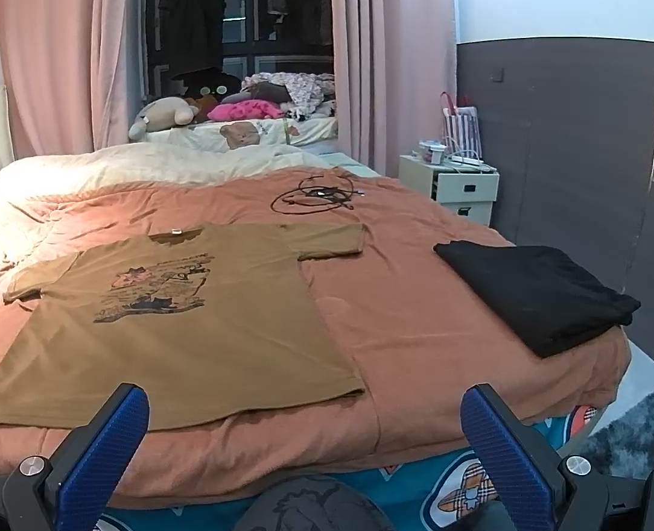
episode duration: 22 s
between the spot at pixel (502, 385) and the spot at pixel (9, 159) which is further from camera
spot at pixel (9, 159)
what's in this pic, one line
A two-fingered gripper facing a bed with a flat t-shirt, a folded dark cloth and a loose cable on it.
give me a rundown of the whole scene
A bedroom seen past two gripper fingers with blue pads, with a brown printed t-shirt laid flat on a bed and a folded black cloth to its right. A dark cable is coiled further back on the orange-pink bedding. Behind the bed are pink curtains, a window with plush toys and bedding in front of it, and a small white nightstand.
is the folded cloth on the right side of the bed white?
No, the folded cloth on the right is black.
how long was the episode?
22 s
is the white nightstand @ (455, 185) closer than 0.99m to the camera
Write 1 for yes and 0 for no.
0
